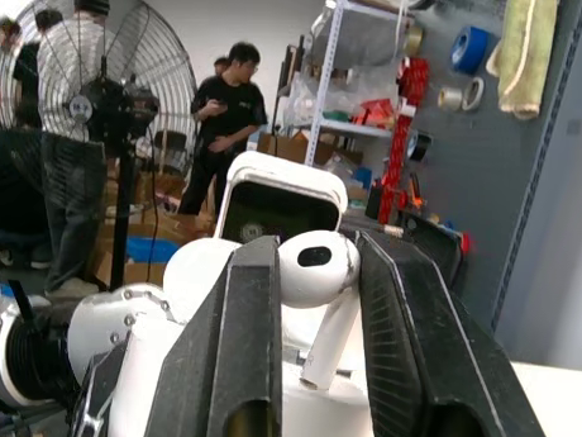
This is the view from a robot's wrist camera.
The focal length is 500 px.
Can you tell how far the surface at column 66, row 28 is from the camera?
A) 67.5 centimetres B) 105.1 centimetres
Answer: B) 105.1 centimetres
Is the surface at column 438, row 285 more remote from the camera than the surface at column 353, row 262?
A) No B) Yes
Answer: A) No
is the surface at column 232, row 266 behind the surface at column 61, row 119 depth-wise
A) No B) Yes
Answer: A) No
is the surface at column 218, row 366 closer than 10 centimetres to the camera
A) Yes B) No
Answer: A) Yes
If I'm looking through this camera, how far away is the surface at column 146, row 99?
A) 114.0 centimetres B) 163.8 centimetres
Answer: A) 114.0 centimetres
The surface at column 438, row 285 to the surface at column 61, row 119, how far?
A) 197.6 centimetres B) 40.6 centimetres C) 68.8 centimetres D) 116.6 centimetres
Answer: D) 116.6 centimetres
